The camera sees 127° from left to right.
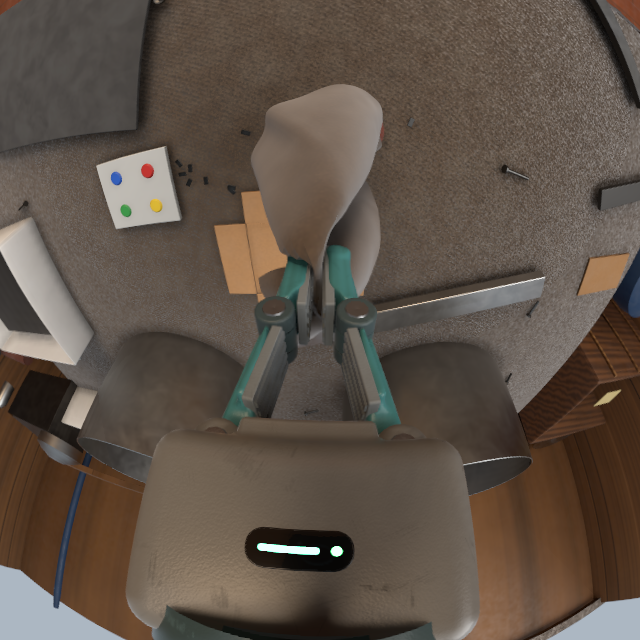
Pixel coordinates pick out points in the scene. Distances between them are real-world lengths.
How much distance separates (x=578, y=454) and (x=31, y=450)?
4.77 meters

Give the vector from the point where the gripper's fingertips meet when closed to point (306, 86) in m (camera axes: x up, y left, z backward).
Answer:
(0.314, 0.018, -0.180)

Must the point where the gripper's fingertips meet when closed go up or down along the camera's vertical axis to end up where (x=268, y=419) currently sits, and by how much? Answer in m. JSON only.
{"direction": "down", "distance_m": 0.041}

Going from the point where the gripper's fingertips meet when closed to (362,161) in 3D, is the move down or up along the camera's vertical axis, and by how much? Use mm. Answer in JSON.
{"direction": "up", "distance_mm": 84}

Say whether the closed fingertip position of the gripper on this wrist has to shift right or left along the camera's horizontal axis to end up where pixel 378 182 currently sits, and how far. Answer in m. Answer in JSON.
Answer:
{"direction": "right", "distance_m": 0.095}

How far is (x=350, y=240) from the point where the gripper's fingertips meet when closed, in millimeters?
75

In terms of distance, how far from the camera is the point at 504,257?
19.68 inches

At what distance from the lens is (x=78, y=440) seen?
520 millimetres

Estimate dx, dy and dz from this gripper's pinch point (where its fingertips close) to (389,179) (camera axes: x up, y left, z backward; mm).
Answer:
(207, -112, -280)

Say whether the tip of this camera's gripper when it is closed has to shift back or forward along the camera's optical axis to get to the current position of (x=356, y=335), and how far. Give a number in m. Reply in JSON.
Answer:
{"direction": "back", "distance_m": 0.041}

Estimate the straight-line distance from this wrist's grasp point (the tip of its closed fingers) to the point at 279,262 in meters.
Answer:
0.41

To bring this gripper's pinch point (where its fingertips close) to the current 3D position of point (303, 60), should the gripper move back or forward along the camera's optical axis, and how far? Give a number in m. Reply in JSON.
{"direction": "forward", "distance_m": 0.151}

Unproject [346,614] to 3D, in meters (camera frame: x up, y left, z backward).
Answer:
(-0.049, -0.004, -0.030)

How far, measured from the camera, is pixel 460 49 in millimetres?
248

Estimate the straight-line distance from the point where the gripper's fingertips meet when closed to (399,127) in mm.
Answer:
367

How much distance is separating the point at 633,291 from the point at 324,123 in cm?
142.8

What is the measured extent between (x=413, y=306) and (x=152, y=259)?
1.810 ft

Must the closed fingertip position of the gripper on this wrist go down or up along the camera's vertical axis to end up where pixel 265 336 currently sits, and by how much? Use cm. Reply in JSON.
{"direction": "down", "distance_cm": 2.4}

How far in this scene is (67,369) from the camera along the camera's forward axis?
0.90 metres

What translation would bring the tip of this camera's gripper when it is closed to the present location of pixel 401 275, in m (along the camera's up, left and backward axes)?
(0.070, -0.162, -0.414)
